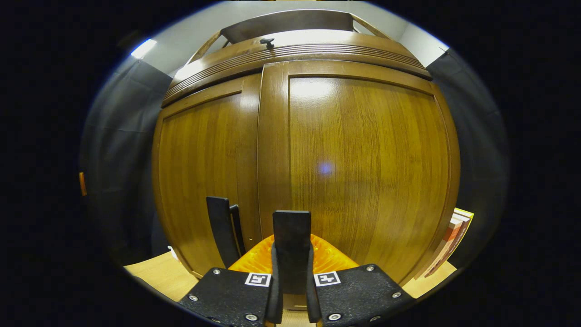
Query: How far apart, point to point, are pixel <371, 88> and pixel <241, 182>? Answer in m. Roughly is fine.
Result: Around 0.22 m
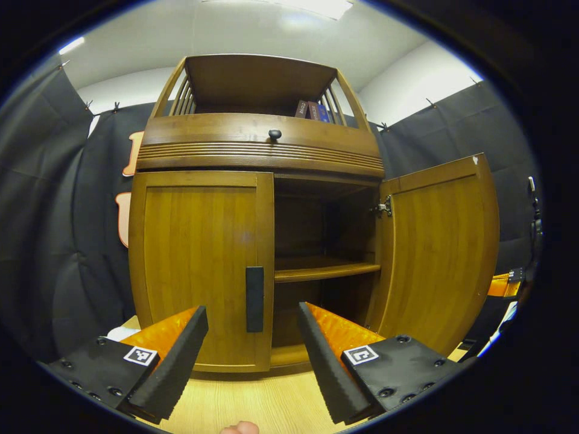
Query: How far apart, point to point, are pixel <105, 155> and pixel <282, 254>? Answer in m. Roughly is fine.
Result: Around 1.13 m
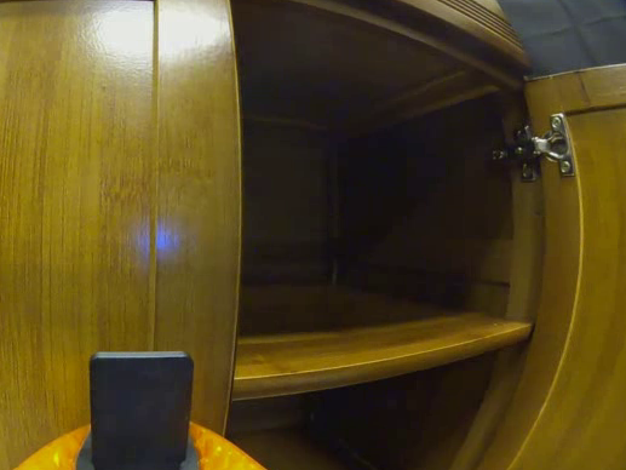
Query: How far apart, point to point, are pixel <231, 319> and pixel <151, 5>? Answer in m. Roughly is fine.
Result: Around 0.15 m
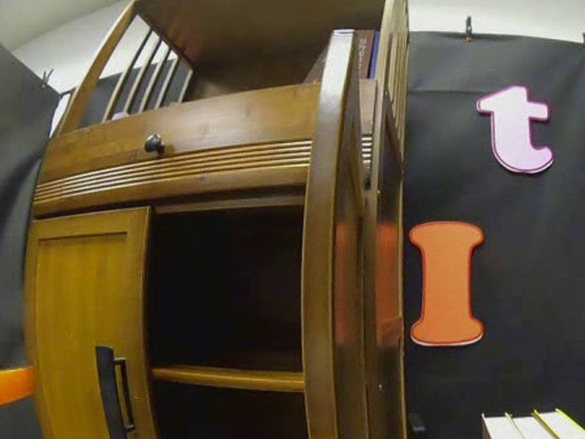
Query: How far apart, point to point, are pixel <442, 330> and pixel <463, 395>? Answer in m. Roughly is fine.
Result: Around 0.19 m
